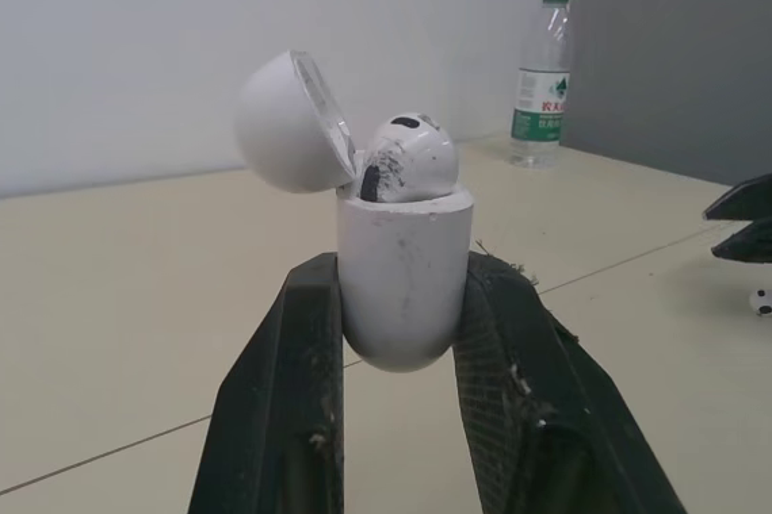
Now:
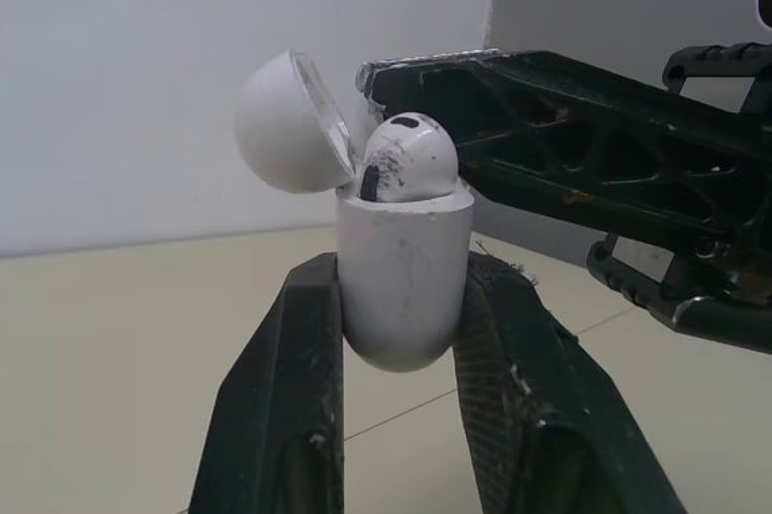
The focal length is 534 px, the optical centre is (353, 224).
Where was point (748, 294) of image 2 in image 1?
moved
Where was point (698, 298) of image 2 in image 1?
moved
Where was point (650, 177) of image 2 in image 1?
moved
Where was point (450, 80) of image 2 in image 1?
moved
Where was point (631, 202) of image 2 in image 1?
moved
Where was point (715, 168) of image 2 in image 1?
moved
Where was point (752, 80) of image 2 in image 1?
out of view
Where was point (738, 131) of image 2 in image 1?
moved
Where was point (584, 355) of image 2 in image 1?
on the gripper
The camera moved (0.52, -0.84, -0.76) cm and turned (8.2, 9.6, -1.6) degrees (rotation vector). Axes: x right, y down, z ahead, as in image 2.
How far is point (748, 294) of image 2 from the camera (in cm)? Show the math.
Match in image 1: it moved, so can't triangulate
Depth ≈ 9.9 cm
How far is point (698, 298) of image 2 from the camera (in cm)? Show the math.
Match in image 1: it moved, so can't triangulate
Depth ≈ 10.0 cm
